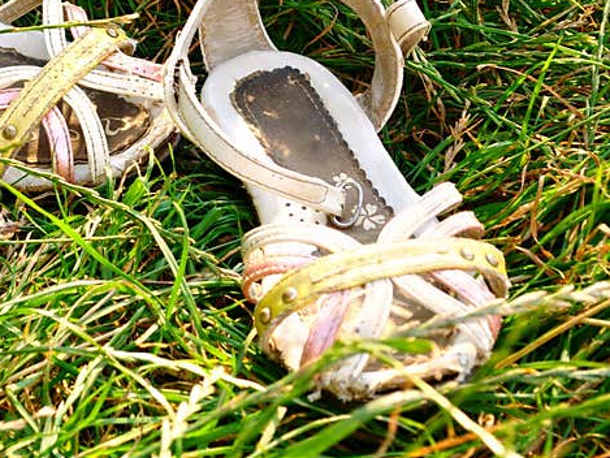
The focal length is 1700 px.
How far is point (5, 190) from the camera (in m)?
0.64
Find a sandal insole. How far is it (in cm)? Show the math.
Location: (306, 137)
Opposite edges: (250, 74), (383, 225)
Span in the image = √((383 − 250)² + (225 − 74)²) = 201 px
True span ≈ 7.7 cm
Distance = focal length × true span ÷ span in the image = 1700 × 7.7 ÷ 201 = 65.1 cm
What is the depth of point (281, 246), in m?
0.59
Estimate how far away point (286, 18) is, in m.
0.69
